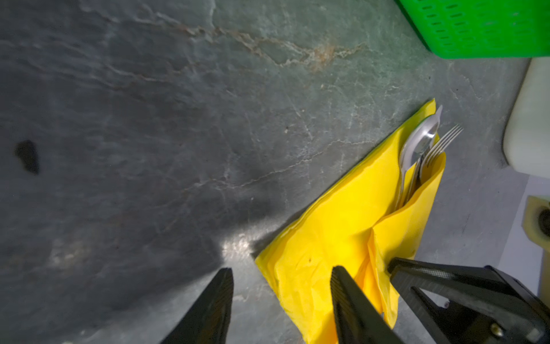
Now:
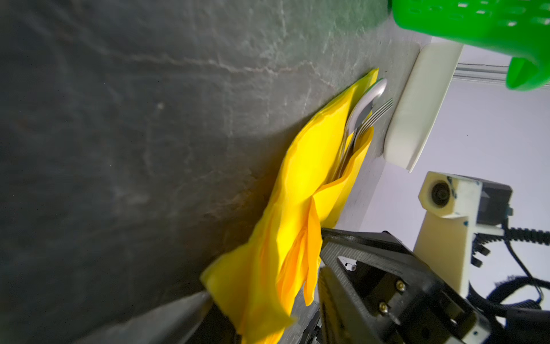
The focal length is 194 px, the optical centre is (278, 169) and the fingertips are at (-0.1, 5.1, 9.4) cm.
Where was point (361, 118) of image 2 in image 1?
[420, 149]
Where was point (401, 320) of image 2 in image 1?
out of view
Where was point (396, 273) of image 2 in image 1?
[487, 315]
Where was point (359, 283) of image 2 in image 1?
[453, 320]
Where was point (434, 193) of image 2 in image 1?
[542, 221]
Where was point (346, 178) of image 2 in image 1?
[412, 204]
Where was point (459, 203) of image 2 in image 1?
out of view
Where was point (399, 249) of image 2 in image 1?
[501, 289]
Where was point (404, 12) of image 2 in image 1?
[440, 47]
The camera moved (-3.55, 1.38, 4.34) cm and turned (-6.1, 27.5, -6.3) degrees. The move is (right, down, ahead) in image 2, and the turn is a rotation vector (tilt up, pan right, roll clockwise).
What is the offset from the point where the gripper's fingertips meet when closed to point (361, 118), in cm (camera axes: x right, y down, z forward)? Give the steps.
Same point in image 1: (420, 149)
Lens distortion: small
Without the rotation = (420, 149) rotated by (6.1, -27.5, 6.3) degrees = (311, 142)
Disparity in x = 311 - 361 = -50 px
Pixels from centre = 311 - 278 = 33 px
Depth = (focal length * move right - pixels from centre * move ahead) / disparity = (194 * (-3.55) - 33 * 4.34) / (-50) = (-688.7 - 143.22) / (-50) = -831.92 / (-50) = 16.6 cm
Right of the camera ≈ 7.1 cm
Down from the camera ≈ -4.0 cm
From the fingertips = (right, down, depth) - fingertips = (7.1, -4.0, 16.6) - (-0.1, 5.1, 9.4) = (7.2, -9.1, 7.2) cm
Between the fingers? no
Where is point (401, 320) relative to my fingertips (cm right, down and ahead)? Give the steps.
Same point in image 1: out of view, so can't triangulate
Depth by eye ≈ 14.6 cm
Right of the camera ≈ 9.3 cm
Down from the camera ≈ 10.7 cm
From the fingertips = (right, down, depth) - fingertips = (9.3, 10.7, 14.6) - (-0.1, 5.1, 9.4) = (9.4, 5.6, 5.2) cm
Between the fingers? no
